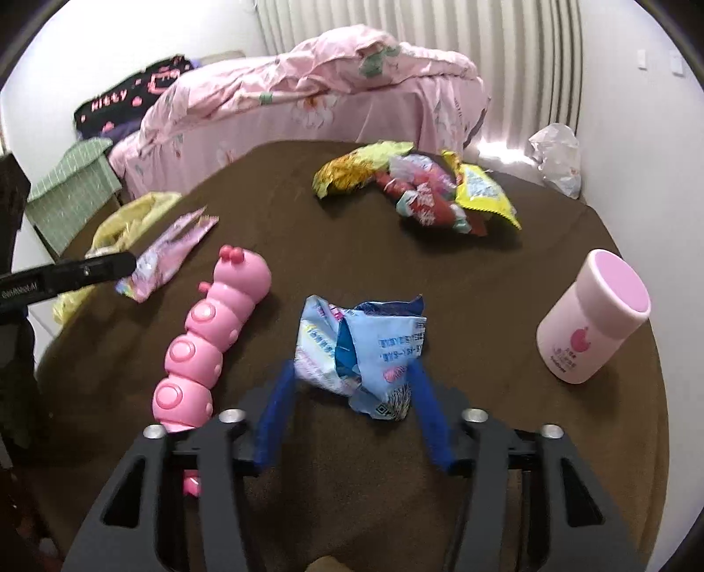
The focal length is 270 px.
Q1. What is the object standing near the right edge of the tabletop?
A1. It is a small pink container with a rounded lid.

Q2. pixel (248, 446) or the crumpled blue wrapper at (361, 347) nearer to camera
A2. pixel (248, 446)

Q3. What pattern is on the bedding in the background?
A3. The bedding has a floral pattern.

Q4. For this image, determine the depth of the pink caterpillar toy at (211, 325). Use cm. Digits only.
A4. 12.9

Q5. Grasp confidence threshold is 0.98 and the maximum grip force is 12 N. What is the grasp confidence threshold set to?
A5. It is set to 0.98.

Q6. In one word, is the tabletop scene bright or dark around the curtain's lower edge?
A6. Bright

Q7. Find the distance between pixel (226, 174) and the camera. Use cm. Digits only.
A7. 32.1

